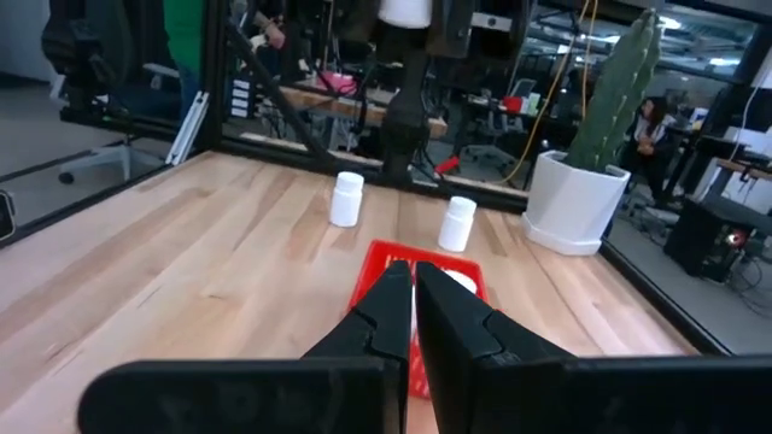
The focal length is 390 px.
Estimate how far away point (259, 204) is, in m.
0.57
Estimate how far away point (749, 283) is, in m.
2.81
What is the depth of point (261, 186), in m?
0.63
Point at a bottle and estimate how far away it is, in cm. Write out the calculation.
Position in the image: (346, 193)
Edges: (341, 227), (351, 172)
Apparent size = √((351 - 341)² + (227 - 172)²) = 56 px
True size ≈ 7.8 cm
Depth = focal length · true size / apparent size = 390 · 7.8 / 56 = 54.3 cm
